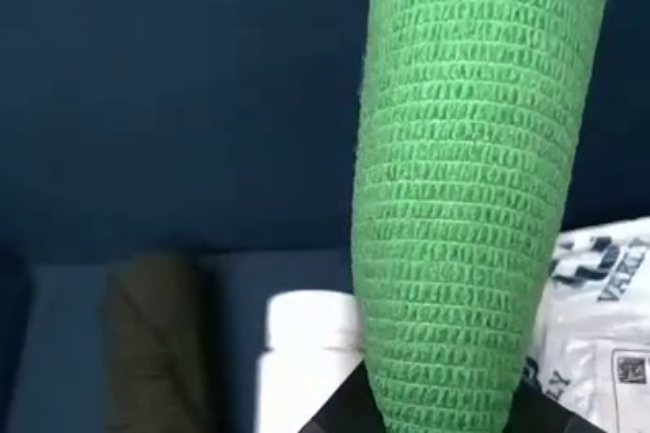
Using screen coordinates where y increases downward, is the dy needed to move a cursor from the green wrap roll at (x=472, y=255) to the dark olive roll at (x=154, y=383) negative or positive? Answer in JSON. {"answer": "positive"}
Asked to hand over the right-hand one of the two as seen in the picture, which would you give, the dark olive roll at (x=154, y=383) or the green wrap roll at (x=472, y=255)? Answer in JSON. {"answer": "the green wrap roll"}
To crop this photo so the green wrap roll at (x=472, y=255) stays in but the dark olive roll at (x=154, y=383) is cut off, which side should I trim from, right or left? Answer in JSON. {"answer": "left"}
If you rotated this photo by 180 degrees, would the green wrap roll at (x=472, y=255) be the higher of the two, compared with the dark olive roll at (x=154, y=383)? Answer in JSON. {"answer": "no"}
